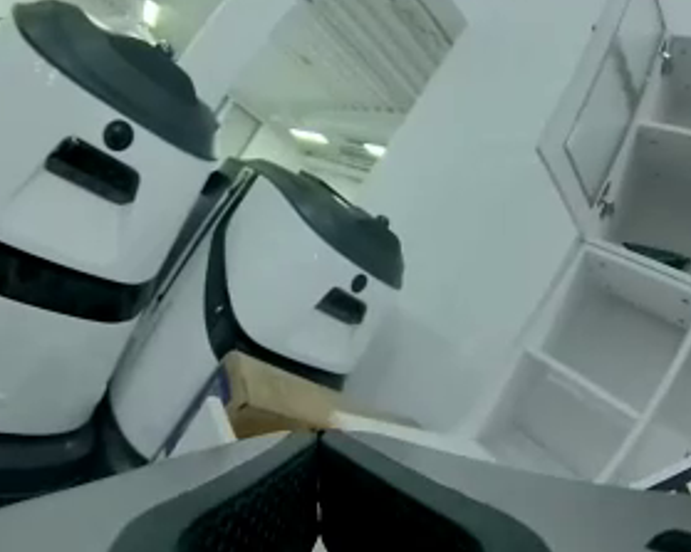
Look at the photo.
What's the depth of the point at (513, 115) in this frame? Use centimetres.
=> 127.3 cm.
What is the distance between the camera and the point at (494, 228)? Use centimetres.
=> 116.5 cm.
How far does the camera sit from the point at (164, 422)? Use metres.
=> 0.802 m.
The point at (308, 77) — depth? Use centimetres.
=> 388.2 cm.
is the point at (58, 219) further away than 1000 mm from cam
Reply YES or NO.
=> NO.
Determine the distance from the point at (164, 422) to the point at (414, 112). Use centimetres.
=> 160.8 cm.
